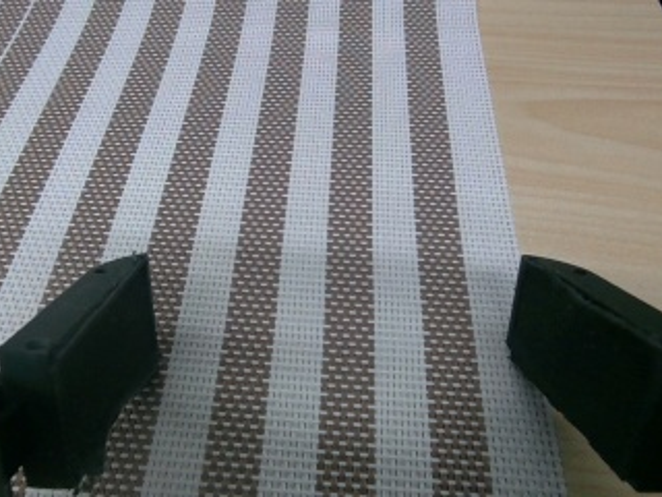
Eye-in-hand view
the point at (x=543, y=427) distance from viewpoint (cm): 10
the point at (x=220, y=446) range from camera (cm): 9
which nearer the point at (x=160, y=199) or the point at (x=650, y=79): point at (x=160, y=199)
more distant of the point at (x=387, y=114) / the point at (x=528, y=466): point at (x=387, y=114)
